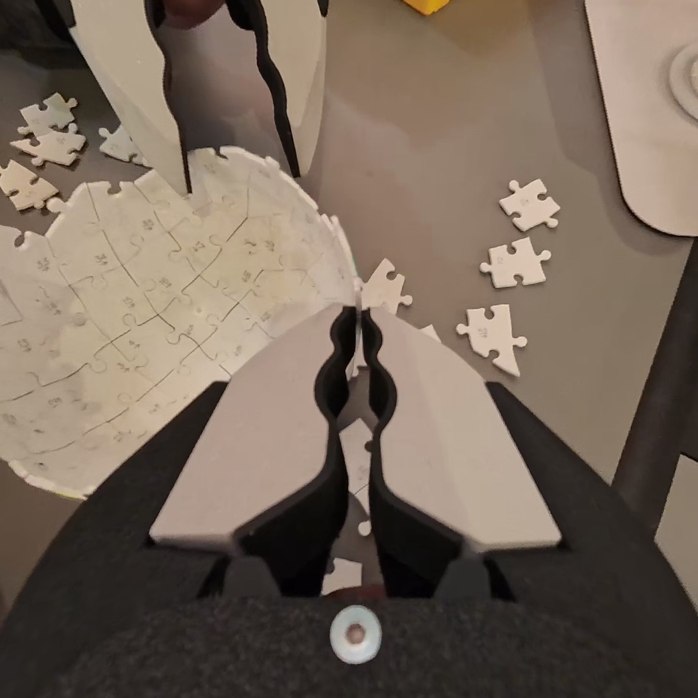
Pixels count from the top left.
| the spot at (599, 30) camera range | 29 cm |
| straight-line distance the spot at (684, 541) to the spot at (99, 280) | 28 cm |
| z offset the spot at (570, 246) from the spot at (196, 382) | 4 cm |
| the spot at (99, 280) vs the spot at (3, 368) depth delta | 3 cm |
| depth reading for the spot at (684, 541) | 18 cm |
